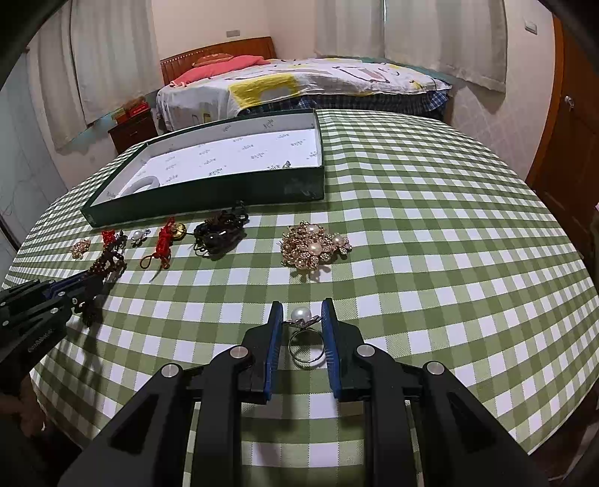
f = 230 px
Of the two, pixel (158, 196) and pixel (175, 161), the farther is pixel (175, 161).
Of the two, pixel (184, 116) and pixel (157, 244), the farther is pixel (184, 116).
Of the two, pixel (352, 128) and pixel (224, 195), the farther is pixel (352, 128).
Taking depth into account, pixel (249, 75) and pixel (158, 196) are 0.732m apart.
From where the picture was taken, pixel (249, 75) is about 0.640m away.
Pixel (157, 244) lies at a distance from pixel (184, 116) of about 1.145m.
